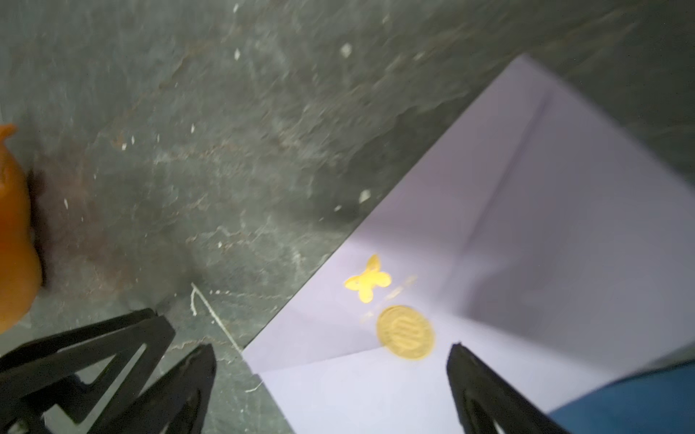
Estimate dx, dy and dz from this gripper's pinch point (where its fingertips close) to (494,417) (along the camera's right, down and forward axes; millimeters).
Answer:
(44, 2, -27)

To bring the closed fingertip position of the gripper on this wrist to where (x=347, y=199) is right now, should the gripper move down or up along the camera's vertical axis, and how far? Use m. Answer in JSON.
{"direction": "up", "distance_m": 0.060}

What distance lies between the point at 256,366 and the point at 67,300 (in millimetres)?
275

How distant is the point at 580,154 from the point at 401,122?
6.8 cm

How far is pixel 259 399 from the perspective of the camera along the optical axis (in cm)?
17.4

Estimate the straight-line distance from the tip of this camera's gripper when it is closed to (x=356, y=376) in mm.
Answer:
58

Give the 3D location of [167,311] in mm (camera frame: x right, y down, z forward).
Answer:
(-141, 74, 205)

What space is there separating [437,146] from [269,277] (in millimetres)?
121

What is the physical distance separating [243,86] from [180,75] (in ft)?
0.19

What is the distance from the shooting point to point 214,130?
0.16 metres

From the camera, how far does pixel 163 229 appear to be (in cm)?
19.4

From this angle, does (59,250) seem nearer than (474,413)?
No

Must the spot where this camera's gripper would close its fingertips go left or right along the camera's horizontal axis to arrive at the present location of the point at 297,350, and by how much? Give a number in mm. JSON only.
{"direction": "left", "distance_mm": 25}

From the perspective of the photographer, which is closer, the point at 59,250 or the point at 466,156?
the point at 466,156

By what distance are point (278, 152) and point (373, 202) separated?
0.207ft

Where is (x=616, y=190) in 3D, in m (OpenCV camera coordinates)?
(0.103, -0.009, 0.089)

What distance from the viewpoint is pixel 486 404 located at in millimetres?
72

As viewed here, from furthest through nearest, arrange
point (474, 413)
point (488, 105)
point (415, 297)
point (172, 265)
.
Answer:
point (172, 265)
point (415, 297)
point (488, 105)
point (474, 413)

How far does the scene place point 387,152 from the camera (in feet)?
0.39

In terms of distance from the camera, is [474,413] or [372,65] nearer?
[474,413]

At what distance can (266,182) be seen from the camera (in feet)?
0.49

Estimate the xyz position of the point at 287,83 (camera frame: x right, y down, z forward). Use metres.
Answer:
(-0.026, -0.070, 0.136)

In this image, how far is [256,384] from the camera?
173 mm

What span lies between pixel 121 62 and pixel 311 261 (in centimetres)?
21.3

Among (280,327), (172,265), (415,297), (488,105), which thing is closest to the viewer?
(488,105)

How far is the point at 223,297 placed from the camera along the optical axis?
177 millimetres

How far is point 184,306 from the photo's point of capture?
0.20 metres
